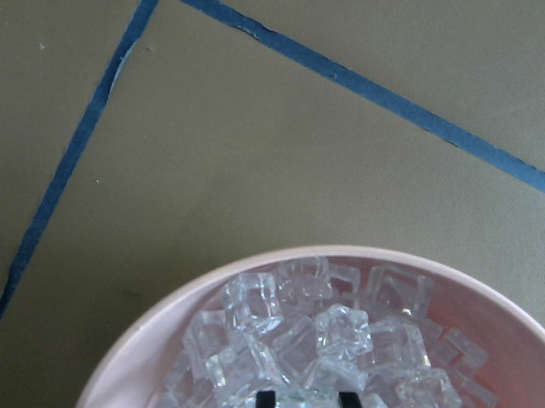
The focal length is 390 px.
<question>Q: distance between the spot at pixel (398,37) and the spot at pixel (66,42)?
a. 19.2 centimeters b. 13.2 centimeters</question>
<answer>a. 19.2 centimeters</answer>
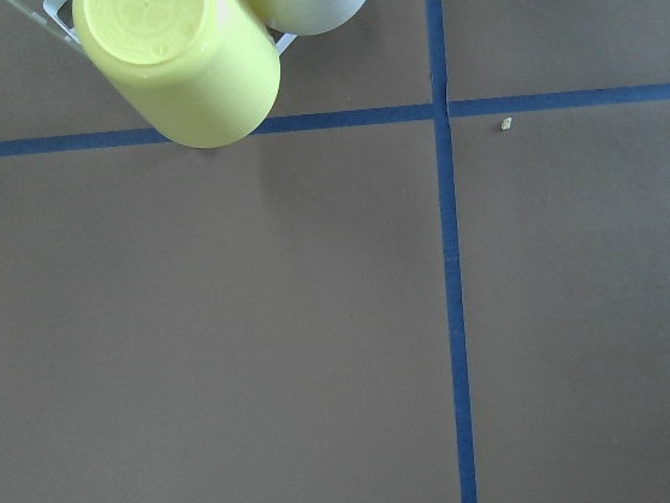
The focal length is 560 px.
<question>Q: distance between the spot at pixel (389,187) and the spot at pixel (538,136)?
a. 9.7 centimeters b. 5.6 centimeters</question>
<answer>a. 9.7 centimeters</answer>
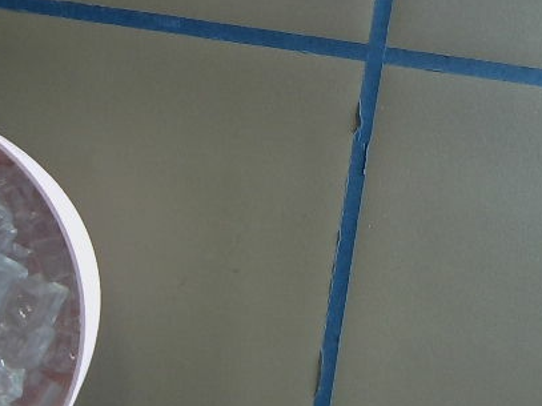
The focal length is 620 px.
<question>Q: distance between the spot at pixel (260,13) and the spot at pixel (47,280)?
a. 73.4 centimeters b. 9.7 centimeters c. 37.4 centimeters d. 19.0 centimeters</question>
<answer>d. 19.0 centimeters</answer>
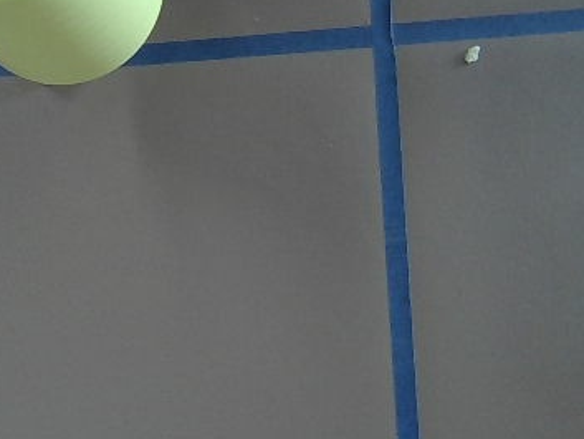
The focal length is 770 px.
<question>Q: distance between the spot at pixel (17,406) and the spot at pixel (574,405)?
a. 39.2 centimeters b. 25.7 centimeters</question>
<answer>b. 25.7 centimeters</answer>
